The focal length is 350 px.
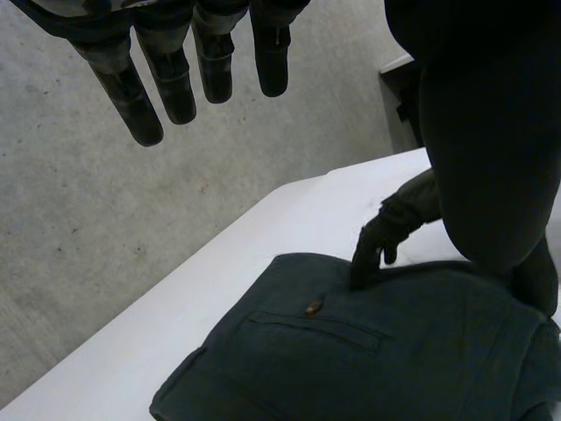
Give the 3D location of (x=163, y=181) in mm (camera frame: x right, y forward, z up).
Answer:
(-248, 722, 66)

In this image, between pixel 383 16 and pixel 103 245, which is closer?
pixel 103 245

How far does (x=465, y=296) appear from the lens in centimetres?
28.1

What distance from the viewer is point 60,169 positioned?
579 millimetres

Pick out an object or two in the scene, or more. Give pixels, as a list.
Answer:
- pocket (316, 329)

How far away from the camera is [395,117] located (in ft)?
5.672

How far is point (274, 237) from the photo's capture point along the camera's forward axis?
0.617m

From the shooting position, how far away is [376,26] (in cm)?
167.8

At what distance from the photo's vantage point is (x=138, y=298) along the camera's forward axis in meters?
0.651

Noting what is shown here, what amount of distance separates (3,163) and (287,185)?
0.611 metres

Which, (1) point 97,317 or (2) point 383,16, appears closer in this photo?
(1) point 97,317

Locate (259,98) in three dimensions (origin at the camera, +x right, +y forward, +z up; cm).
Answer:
(-6.1, 97.8, 32.7)

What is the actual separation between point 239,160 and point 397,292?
25.57 inches

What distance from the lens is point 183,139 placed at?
2.532ft

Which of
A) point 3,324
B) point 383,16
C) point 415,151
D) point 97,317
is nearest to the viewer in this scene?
point 3,324

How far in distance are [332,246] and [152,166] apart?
0.428 m

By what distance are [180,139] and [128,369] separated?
49.5 centimetres

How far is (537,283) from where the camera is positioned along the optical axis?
0.234 metres
